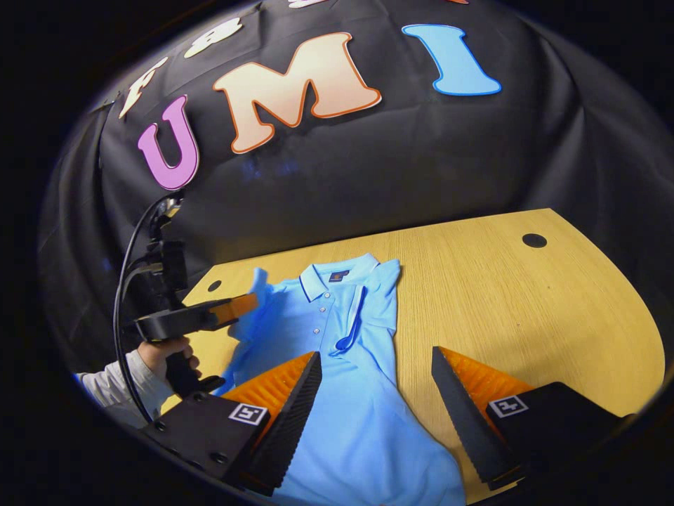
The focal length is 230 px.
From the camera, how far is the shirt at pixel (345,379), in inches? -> approx. 9.6 inches
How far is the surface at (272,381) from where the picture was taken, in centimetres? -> approx. 10.1 centimetres
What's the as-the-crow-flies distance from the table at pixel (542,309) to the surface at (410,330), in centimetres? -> approx. 20.2 centimetres
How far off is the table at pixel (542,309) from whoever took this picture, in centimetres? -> approx. 20.6 centimetres
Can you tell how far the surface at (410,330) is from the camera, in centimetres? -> approx. 27.9 centimetres
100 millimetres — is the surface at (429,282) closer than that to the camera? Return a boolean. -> false
